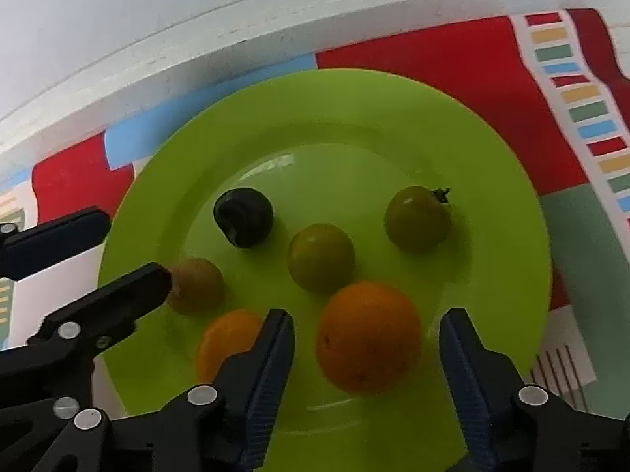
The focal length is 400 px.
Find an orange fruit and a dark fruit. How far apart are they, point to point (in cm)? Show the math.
Orange fruit: pixel (231, 332), depth: about 14.1 cm
Dark fruit: pixel (242, 211), depth: about 17.3 cm
Difference in the image plane: about 4.6 cm
Depth difference = 17.3 - 14.1 = 3.2 cm
Straight-line distance = sqrt(difference in the image plane^2 + depth difference^2) = sqrt(4.6^2 + 3.2^2) = 5.6 cm
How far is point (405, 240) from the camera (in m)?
0.167
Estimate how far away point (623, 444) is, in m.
0.054
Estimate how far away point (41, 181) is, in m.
0.233
